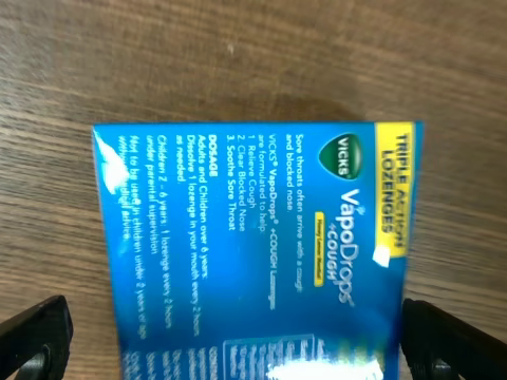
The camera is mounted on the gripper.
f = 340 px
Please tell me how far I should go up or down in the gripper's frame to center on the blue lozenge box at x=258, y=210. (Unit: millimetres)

up 31 millimeters

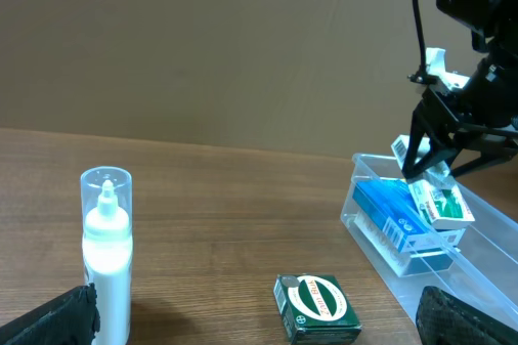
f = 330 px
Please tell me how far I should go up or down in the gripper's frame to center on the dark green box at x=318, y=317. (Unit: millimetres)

down 156 millimeters

